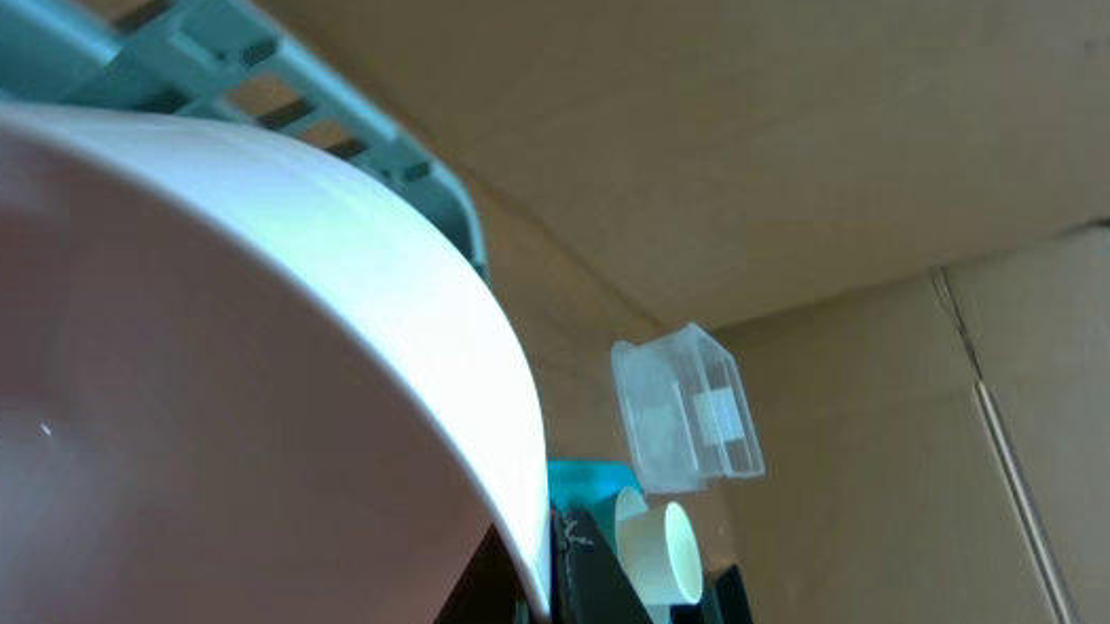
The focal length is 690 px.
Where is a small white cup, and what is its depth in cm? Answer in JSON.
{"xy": [658, 544], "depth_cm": 52.1}
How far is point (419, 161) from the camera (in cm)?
31.7
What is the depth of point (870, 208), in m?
0.86
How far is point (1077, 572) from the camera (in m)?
1.01
